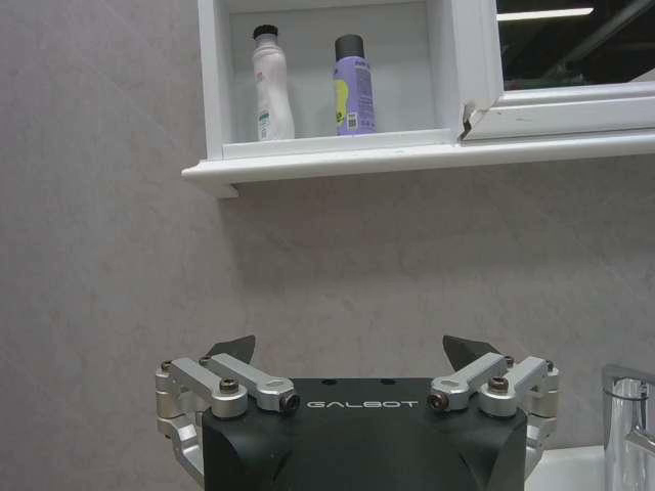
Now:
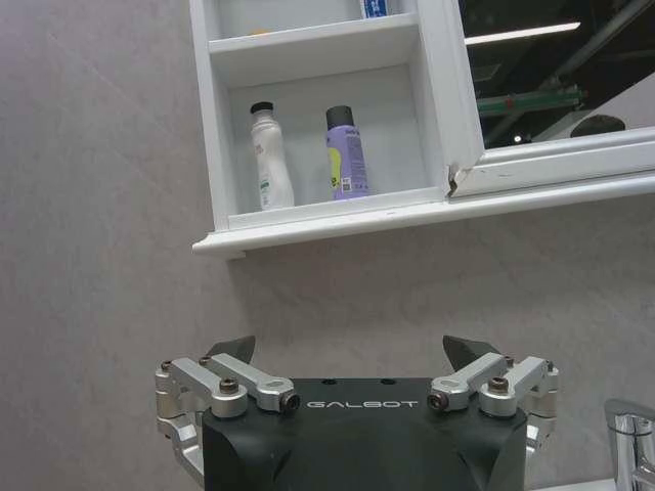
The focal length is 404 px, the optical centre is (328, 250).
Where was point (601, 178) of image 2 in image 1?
[623, 131]
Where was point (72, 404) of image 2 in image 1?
[45, 341]
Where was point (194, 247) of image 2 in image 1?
[184, 172]
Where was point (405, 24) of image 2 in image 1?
out of view
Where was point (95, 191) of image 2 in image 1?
[79, 116]
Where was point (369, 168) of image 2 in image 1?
[376, 111]
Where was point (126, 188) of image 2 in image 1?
[113, 115]
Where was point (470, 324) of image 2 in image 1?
[469, 283]
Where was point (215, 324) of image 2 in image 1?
[202, 266]
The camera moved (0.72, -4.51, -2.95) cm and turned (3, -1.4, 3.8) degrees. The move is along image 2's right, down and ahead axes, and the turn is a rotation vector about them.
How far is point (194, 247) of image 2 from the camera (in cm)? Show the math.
Match in image 1: (184, 172)
Lens distortion: small
Corrected for the turn = (184, 172) rotated by (-3, 1.4, -3.8) degrees = (192, 203)
Parallax in y = 203 − 247 = -44 px
Pixels from centre = 203 − 250 = -47 px
Depth = (focal length × move down − pixels from centre × move ahead) ÷ parallax = (404 × (-4.51) − (-47) × (-2.95)) ÷ (-44) = (-1822.04 − 138.65) ÷ (-44) = -1960.69 ÷ (-44) = 44.6 cm
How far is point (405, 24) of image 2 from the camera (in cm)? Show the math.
Match in image 1: out of view, so can't triangulate
Estimated depth ≈ 49.2 cm
